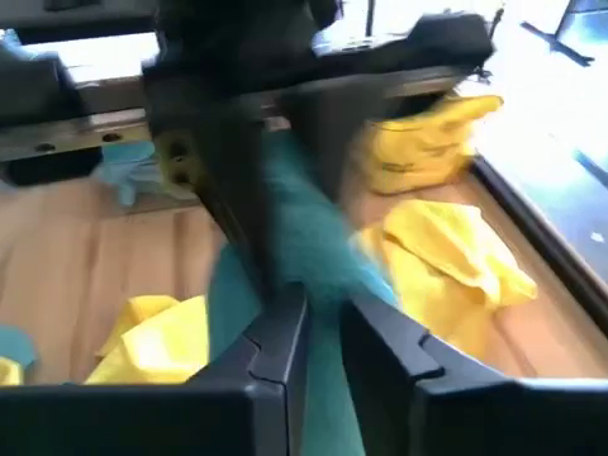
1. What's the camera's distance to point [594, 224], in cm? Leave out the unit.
170.9
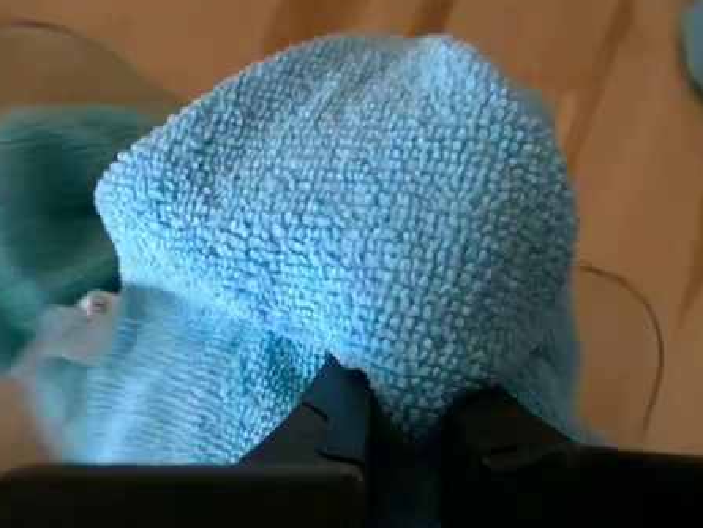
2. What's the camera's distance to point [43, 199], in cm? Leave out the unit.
15.8
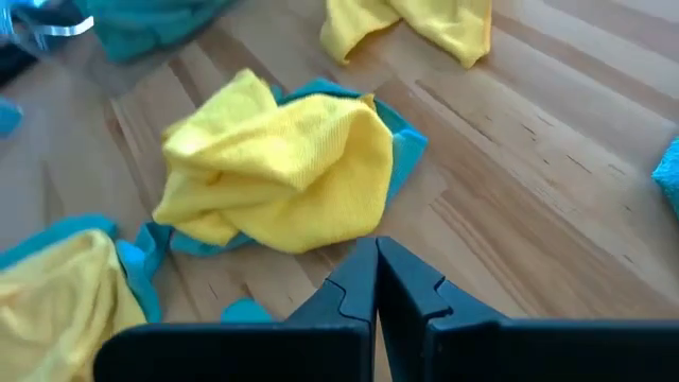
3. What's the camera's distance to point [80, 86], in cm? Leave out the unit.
47.0
